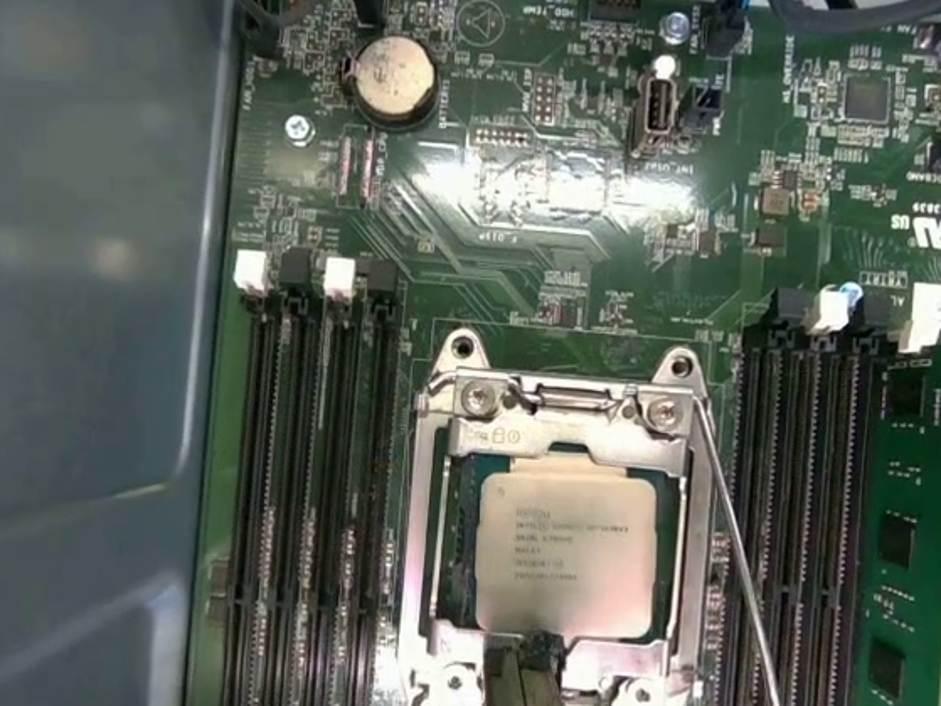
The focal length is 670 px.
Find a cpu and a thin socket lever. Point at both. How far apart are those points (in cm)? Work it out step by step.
Cpu: at (563, 550), depth ≈ 16.1 cm
Thin socket lever: at (744, 578), depth ≈ 16.8 cm
Offset across the image ≈ 4.8 cm
Depth offset = 16.8 − 16.1 = 0.7 cm
Total distance = √(offset across the image² + depth offset²) = √(4.8² + 0.7²) = 4.9 cm
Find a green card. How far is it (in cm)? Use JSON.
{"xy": [909, 546], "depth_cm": 15.0}
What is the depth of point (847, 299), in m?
0.155
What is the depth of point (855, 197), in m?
0.173
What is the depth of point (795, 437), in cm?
16.8
